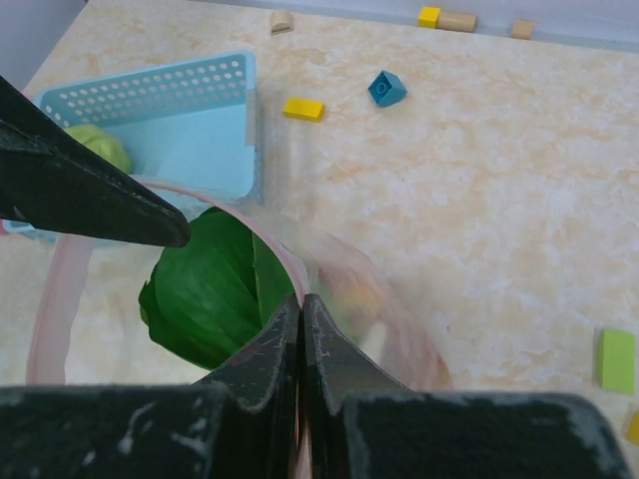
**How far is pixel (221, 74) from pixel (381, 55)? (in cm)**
22.0 centimetres

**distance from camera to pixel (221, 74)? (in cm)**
54.9 centimetres

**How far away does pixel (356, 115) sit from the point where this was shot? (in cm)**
56.2 centimetres

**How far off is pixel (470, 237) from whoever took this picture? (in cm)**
47.1 centimetres

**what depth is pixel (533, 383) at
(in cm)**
40.4 centimetres

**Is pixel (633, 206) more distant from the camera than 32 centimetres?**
Yep

